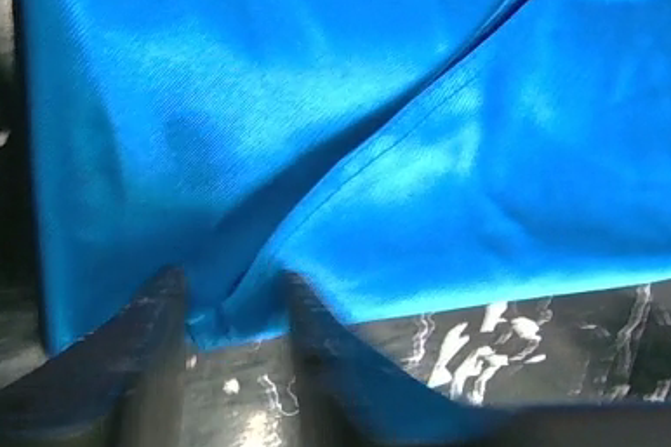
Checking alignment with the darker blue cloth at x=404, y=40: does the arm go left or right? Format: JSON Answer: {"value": "right"}
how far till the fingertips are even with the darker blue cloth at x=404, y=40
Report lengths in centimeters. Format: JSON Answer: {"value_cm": 5.3}
